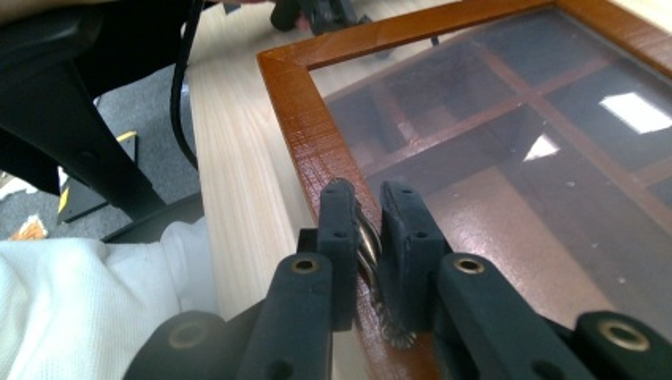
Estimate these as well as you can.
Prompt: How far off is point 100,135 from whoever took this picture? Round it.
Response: 41 cm

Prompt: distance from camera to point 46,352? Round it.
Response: 26 cm

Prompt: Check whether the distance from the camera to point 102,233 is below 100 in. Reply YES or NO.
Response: YES

